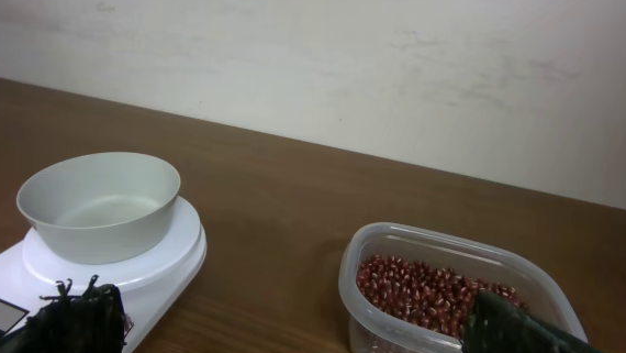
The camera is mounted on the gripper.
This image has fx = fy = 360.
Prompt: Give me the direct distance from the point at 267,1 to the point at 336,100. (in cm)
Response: 19.2 centimeters.

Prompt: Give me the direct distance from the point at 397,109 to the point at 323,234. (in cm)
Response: 27.8 centimeters.

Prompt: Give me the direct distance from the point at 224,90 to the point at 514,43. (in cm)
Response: 46.5 centimeters.

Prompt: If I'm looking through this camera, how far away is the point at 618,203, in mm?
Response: 574 millimeters.

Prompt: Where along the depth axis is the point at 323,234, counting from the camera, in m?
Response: 0.413 meters.

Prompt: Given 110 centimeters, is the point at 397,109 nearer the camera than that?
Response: Yes.

